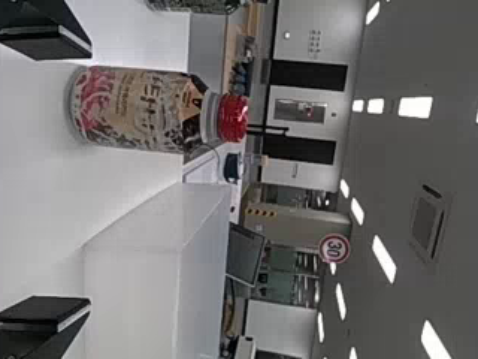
**Question:** What depth does the camera see the bottle at <145, 109> at (cm)? Number only.
**Answer:** 23.3

**Question:** Hey, how wide's the bottle at <145, 109> (cm)? Number only.
**Answer:** 5.8

**Question:** Give an estimate of the overall length of the bottle at <145, 109>. Measure in cm. Number only.
**Answer:** 13.1

